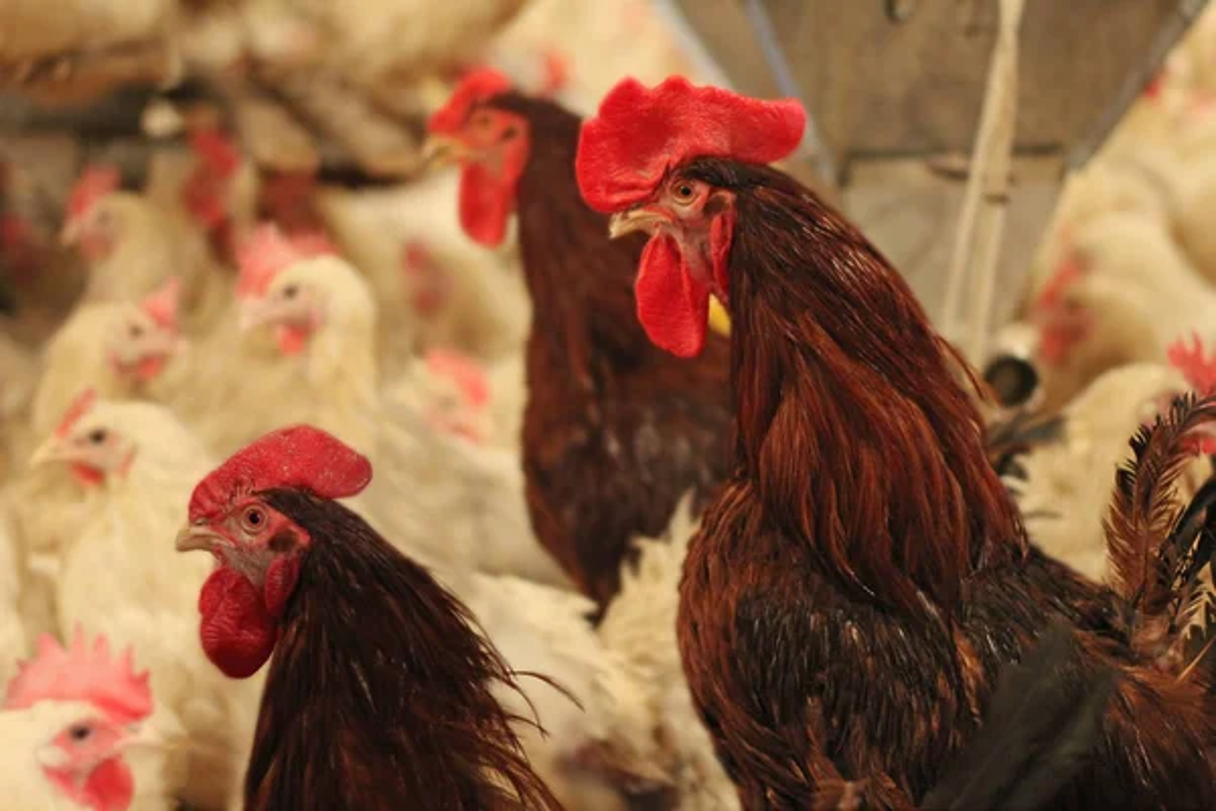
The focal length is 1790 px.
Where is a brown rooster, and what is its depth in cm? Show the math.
Pixel: (584, 343)
Edges: (491, 71), (649, 534)
Size in pixels = √((649 - 491)² + (534 - 71)²) = 489 px
Physical size ≈ 28.6 cm
Distance from the camera = focal length · physical size / size in pixels = 1790 · 28.6 / 489 = 104.7 cm
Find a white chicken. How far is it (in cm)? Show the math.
Pixel: (148, 578)
Edges: (88, 392), (217, 805)
Size in pixels = √((217 - 88)² + (805 - 392)²) = 433 px
Physical size ≈ 25.5 cm
Distance from the camera = focal length · physical size / size in pixels = 1790 · 25.5 / 433 = 105.4 cm
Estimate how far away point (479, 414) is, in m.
1.428
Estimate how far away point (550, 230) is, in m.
1.065
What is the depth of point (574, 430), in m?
1.044
